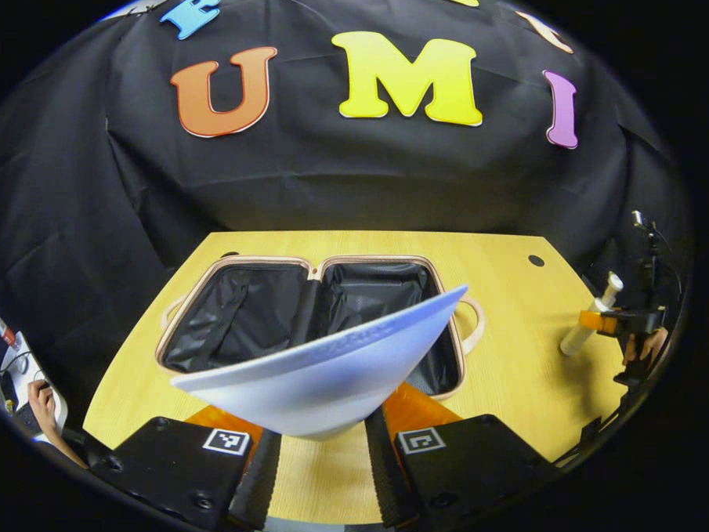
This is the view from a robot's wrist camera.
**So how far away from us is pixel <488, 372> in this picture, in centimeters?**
33.3

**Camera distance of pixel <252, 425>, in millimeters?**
77

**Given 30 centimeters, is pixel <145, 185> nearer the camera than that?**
No.

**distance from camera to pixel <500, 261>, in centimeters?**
57.1

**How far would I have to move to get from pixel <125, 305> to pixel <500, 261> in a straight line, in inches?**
47.7

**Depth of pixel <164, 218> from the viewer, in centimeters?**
64.2

